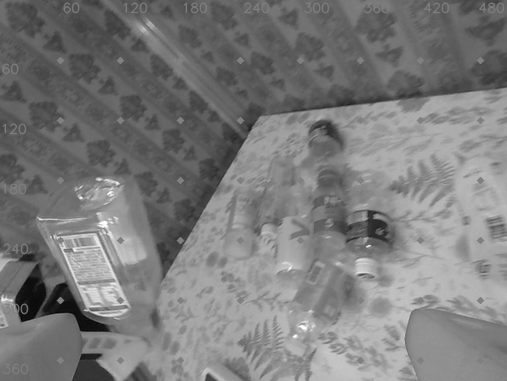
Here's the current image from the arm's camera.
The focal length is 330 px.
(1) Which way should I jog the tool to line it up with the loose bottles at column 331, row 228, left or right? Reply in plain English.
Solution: For alignment with the loose bottles at column 331, row 228, the direction of travel is right.
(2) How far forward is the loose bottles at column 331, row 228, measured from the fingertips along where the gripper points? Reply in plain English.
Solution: The loose bottles at column 331, row 228 lies ahead of the gripper tips, along the gripper axis, by 37.0 centimeters.
